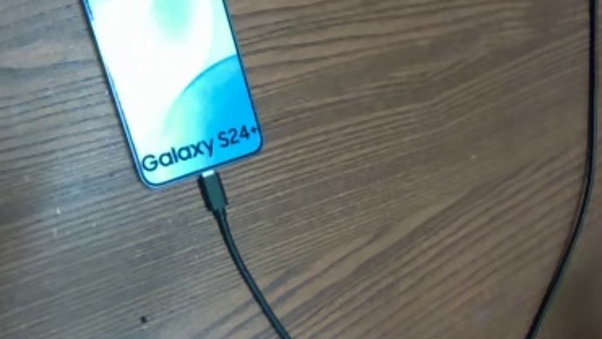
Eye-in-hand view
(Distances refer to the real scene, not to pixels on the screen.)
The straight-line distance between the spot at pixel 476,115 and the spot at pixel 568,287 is 17.2 cm.
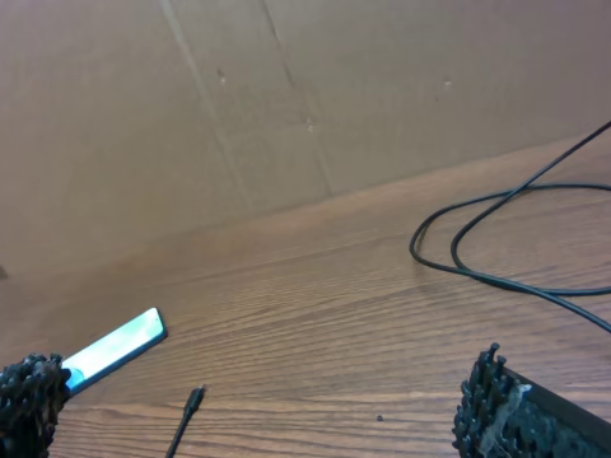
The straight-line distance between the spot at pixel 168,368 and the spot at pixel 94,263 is 46.5 cm.
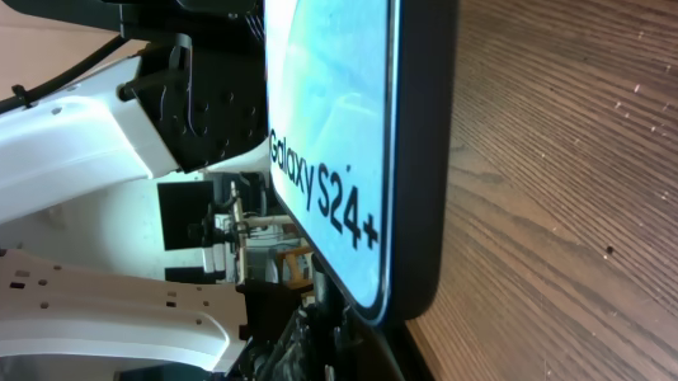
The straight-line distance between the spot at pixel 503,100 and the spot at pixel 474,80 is 3.6 cm.
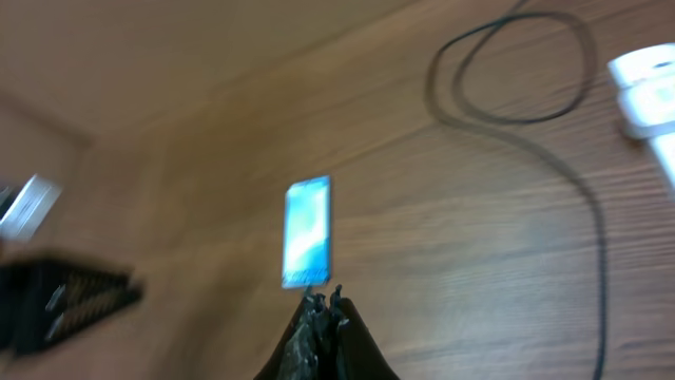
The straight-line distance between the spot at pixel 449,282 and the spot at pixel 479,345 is 7.0 cm.
